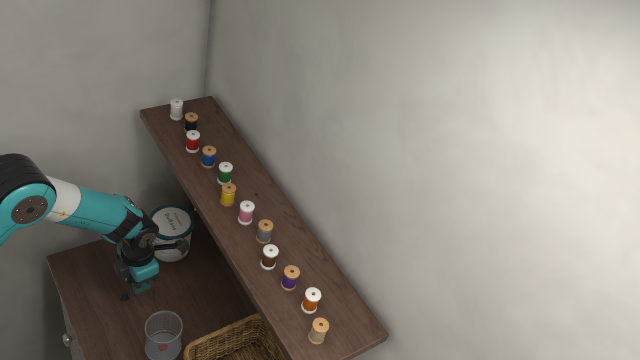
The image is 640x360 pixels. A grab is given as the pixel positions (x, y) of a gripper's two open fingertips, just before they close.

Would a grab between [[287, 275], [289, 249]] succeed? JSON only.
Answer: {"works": false, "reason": "misses"}

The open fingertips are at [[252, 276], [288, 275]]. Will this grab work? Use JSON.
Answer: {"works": false, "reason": "misses"}

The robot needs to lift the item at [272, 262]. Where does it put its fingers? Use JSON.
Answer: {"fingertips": [[256, 257], [281, 263]]}

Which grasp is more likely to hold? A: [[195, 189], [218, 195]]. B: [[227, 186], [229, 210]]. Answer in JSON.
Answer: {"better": "B", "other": "finger_hits_object"}

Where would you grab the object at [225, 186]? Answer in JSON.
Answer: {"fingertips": [[215, 197], [239, 200]]}

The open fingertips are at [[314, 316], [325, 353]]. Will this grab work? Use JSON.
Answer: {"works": true}

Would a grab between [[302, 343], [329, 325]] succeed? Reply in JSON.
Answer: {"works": true}

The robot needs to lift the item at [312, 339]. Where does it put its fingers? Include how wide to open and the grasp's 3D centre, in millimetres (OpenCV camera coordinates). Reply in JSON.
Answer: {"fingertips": [[303, 329], [330, 340]], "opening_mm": 49, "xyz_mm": [-4, 260, 940]}

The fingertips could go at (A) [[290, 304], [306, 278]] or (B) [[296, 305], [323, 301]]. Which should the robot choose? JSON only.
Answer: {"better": "B", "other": "slips"}

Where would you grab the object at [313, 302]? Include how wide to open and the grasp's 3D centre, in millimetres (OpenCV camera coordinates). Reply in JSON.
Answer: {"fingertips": [[296, 299], [322, 308]], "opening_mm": 48, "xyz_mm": [-18, 217, 980]}

